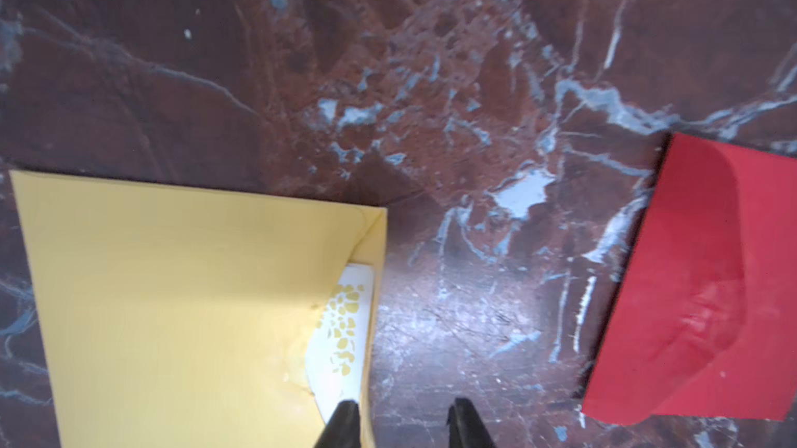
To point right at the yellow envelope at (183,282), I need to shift 7.5 centimeters left and 1.7 centimeters up.
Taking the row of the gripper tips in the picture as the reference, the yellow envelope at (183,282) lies above it.
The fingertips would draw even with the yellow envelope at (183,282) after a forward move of 3.4 centimeters.
